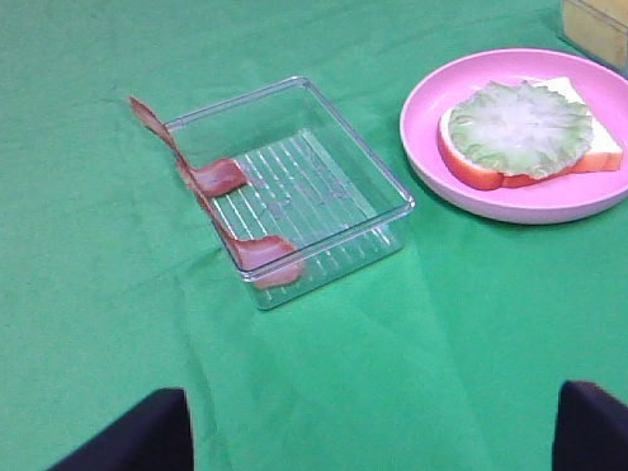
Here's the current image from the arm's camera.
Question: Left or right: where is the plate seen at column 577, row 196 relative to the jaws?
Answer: Right

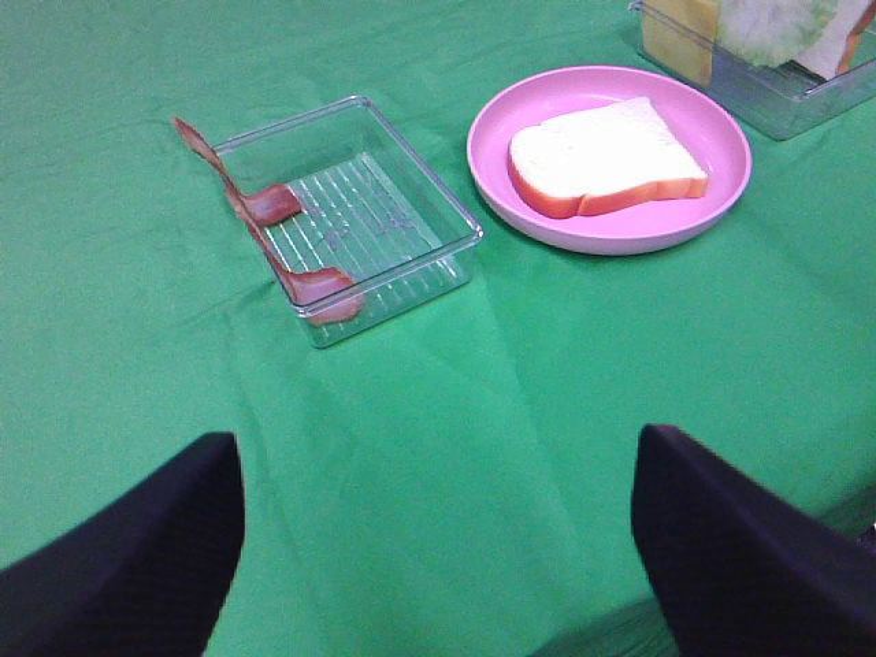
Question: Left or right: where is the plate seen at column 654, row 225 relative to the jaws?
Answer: Right

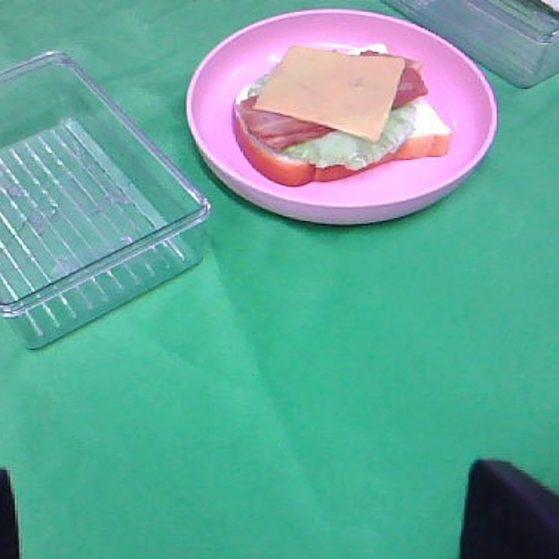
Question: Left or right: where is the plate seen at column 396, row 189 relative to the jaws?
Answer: Right

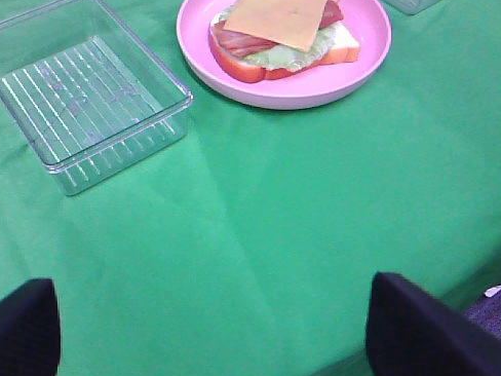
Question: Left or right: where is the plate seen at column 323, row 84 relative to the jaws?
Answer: Right

